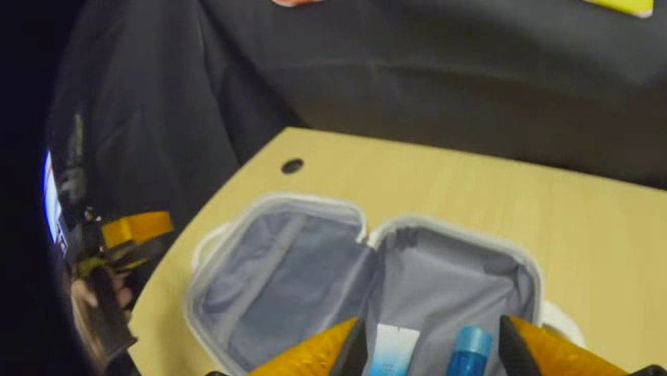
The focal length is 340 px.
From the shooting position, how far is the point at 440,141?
0.697 metres

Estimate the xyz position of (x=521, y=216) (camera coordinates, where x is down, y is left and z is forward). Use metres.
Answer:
(0.049, -0.300, 0.477)

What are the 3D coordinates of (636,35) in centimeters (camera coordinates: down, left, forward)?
(-32.2, -48.5, 34.0)

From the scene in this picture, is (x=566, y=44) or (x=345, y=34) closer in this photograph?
(x=566, y=44)

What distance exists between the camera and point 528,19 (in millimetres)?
447

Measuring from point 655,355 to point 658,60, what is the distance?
55.4cm

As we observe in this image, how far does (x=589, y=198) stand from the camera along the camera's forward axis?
0.461 m

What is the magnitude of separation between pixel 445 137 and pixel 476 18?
0.969 ft

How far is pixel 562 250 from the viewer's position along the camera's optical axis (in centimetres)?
39.9

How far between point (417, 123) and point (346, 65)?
0.210 metres

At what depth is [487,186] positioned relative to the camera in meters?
0.555

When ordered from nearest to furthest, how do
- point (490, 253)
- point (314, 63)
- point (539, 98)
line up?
point (490, 253)
point (539, 98)
point (314, 63)

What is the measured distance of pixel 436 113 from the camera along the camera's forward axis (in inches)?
25.85

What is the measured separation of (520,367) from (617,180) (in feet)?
2.251

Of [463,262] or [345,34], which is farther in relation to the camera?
[345,34]

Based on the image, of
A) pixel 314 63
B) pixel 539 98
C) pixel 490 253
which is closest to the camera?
pixel 490 253

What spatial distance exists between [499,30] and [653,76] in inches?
11.99

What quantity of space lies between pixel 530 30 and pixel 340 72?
0.404 metres

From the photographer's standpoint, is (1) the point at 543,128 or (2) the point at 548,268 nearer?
(2) the point at 548,268

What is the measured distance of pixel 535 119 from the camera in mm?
555

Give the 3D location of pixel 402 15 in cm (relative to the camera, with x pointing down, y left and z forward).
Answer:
(-37.0, -10.8, 55.0)

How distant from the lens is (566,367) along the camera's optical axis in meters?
0.077

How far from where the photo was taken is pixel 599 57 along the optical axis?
1.351ft
